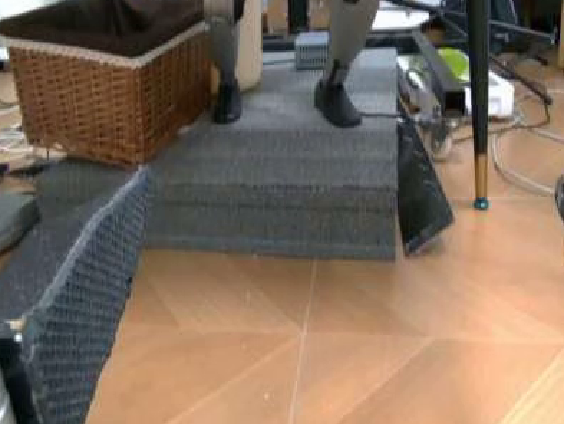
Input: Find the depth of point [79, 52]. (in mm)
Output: 901 millimeters
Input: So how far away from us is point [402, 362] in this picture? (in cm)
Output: 65.1 centimeters
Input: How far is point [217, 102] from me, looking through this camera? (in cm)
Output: 116.7 centimeters
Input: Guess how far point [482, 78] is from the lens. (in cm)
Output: 83.9 centimeters
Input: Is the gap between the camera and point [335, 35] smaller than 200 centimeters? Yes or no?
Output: yes
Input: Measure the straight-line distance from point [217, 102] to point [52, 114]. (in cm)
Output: 37.3 centimeters
